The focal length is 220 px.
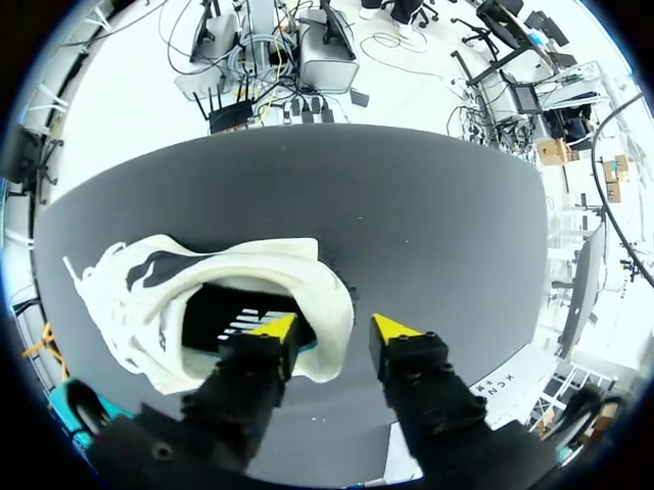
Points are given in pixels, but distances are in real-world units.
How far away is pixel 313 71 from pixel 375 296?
0.86m

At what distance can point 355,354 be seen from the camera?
214mm

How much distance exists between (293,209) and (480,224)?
23.7 centimetres

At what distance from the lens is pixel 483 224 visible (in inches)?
9.37

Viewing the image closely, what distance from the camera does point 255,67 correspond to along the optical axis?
681 millimetres

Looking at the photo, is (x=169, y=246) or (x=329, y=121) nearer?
(x=169, y=246)

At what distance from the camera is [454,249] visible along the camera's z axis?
9.03 inches

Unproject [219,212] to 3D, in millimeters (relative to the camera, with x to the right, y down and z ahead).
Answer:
(-106, -26, 183)

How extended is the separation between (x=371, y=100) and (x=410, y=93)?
0.29 m

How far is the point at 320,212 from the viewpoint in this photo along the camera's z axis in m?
0.20

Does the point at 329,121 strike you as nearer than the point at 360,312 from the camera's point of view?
No

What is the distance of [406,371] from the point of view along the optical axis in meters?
0.07

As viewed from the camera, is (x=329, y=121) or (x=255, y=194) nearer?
(x=255, y=194)

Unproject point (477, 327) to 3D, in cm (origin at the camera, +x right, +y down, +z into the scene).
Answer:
(21.7, 13.0, 24.8)

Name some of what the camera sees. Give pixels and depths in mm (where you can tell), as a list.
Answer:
- dark insole (240,320)
- shoe (235,264): 105 mm

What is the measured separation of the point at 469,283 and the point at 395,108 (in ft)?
3.67

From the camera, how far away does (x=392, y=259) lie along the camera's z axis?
215 millimetres

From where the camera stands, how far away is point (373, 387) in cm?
22.2
